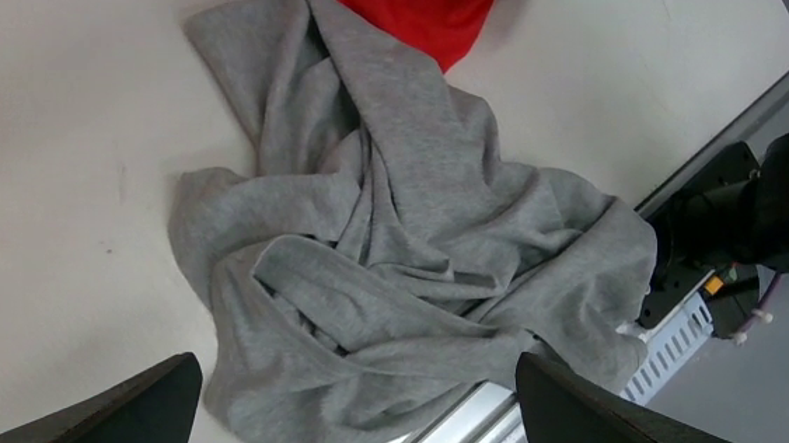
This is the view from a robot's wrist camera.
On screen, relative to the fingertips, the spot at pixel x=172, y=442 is lower.
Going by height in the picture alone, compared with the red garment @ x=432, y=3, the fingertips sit lower.
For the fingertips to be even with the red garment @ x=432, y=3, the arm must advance 339 mm.
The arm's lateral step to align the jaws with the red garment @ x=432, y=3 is 52 mm to the right.
